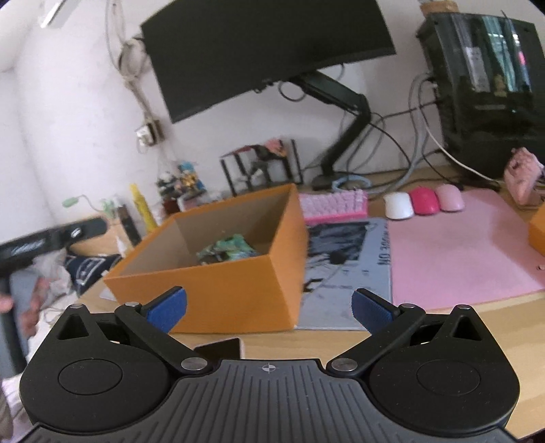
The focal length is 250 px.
Query: How far away does the phone sit from the point where this was shot?
Result: 305 mm
Query: Verify: the point at (180, 310) has smaller depth from the camera than the grey mat. True or false?
Result: true
Query: From this vantage point, how far off is the pink mat?
Result: 320 mm
Query: Give a pixel on a pink keyboard, and its distance along the optical axis in millimetres.
Result: (336, 203), 572 mm
Query: Please compare the point at (424, 53) and the point at (310, 16) and say which is nearer to the camera.
Result: the point at (310, 16)
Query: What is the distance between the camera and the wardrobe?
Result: not visible
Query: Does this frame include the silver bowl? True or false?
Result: false
